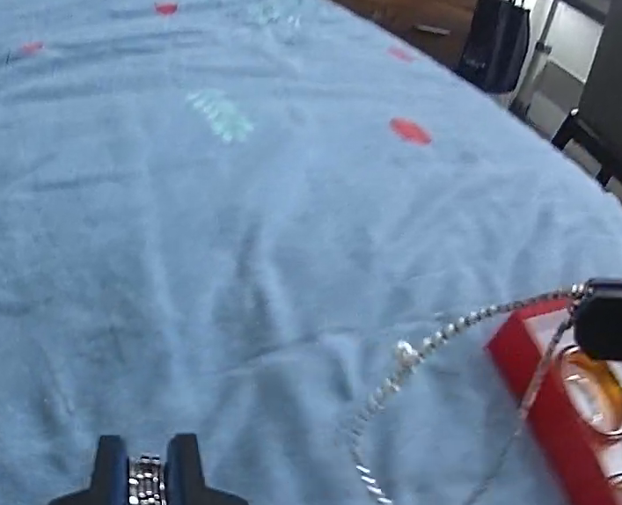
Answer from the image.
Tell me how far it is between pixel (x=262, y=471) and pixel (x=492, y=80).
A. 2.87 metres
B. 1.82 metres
B
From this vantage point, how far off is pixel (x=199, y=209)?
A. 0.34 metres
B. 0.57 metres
A
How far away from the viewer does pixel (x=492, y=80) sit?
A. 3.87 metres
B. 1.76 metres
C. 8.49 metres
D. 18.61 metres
B
